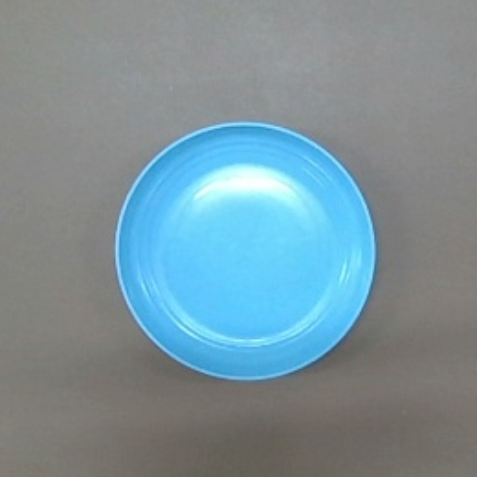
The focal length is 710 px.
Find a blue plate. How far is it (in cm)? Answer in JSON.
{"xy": [246, 232], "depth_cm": 55.6}
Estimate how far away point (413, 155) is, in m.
0.554
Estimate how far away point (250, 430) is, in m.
0.584
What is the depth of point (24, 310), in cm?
56.8
